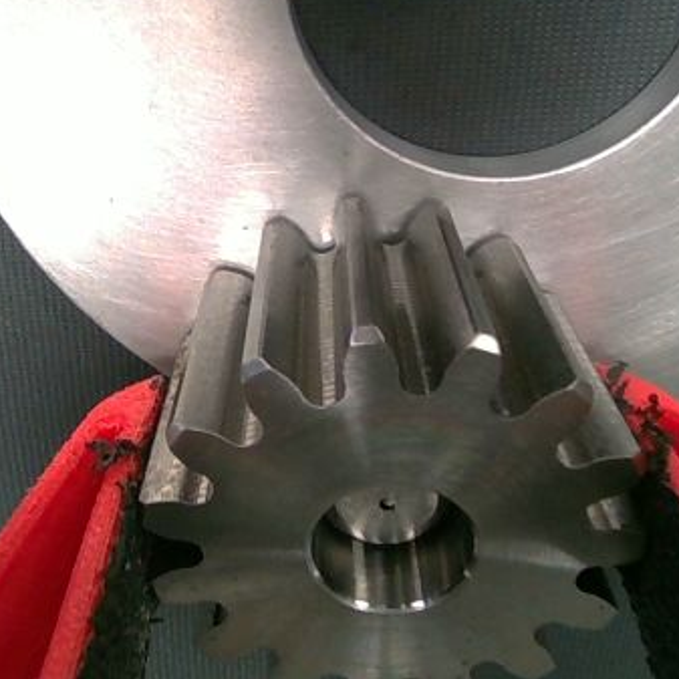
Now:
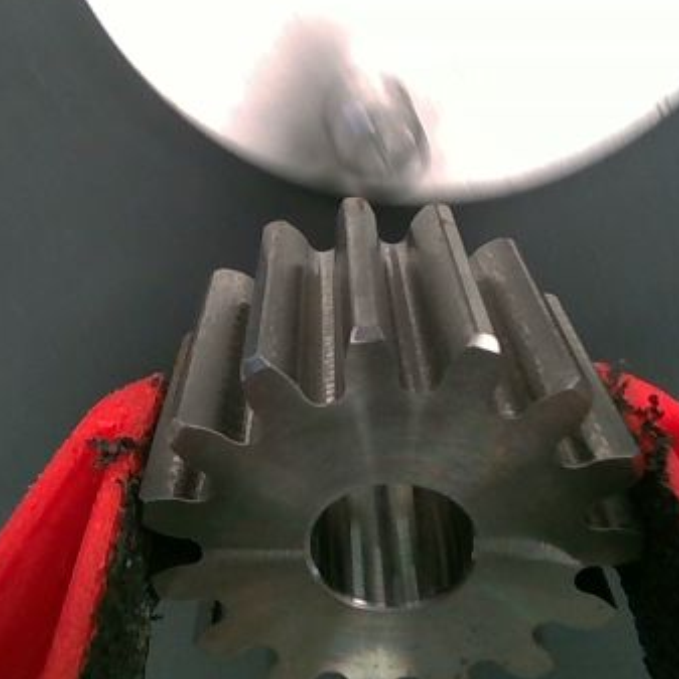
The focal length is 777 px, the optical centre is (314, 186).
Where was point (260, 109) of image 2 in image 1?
hidden
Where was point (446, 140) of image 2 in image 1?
hidden
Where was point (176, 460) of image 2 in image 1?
on the gripper
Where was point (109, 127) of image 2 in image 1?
[73, 363]
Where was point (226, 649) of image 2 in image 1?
on the gripper
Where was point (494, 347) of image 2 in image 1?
on the gripper
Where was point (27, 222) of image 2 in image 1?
out of view
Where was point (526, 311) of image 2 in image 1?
on the gripper
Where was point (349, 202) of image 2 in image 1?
on the gripper
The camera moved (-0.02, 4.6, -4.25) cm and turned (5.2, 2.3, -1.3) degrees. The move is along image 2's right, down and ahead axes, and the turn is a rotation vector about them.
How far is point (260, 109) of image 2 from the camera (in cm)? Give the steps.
In image 1: hidden, so can't triangulate
Depth ≈ 14.2 cm
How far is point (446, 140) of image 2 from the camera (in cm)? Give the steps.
In image 1: hidden, so can't triangulate
Depth ≈ 14.4 cm
